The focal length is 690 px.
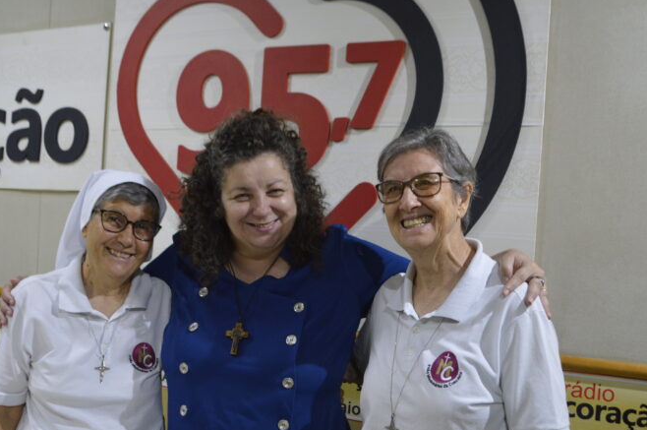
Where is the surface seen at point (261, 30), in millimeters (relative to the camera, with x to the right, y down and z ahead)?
(-221, -646, 2446)

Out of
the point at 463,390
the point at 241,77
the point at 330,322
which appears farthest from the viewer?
the point at 241,77

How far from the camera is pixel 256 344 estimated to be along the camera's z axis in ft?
5.16

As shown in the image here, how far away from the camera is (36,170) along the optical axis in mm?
2863

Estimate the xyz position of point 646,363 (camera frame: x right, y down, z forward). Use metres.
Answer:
(0.91, 0.42, 1.97)

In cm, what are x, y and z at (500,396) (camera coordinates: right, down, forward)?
(35, 36, 137)

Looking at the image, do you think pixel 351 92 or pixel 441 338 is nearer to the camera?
pixel 441 338

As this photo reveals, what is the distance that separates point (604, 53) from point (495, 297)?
3.28 ft

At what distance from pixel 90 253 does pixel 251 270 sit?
0.42 meters

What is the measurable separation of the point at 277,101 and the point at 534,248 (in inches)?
38.8

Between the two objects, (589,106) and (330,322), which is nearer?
(330,322)

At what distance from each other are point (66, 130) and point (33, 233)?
0.47 meters

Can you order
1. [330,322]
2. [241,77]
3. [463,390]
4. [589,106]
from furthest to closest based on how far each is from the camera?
[241,77]
[589,106]
[330,322]
[463,390]

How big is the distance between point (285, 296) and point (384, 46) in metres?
1.02

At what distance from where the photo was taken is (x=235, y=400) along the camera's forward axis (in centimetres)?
154

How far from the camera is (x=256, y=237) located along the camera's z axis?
159cm

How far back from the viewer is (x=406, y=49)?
2.25 meters

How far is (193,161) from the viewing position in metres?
2.51

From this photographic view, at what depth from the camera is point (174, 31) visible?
2.60 meters

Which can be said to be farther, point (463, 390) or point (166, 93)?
point (166, 93)

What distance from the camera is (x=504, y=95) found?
6.97 feet

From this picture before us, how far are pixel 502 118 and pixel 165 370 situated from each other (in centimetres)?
123

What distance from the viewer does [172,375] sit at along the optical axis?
1.64 metres
